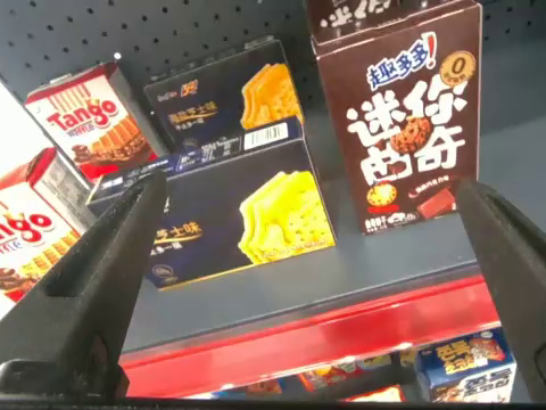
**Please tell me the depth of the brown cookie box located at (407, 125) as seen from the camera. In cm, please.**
23.2

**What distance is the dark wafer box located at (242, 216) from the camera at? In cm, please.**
27.1

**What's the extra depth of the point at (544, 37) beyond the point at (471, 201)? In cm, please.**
32.2

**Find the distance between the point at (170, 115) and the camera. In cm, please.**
43.4

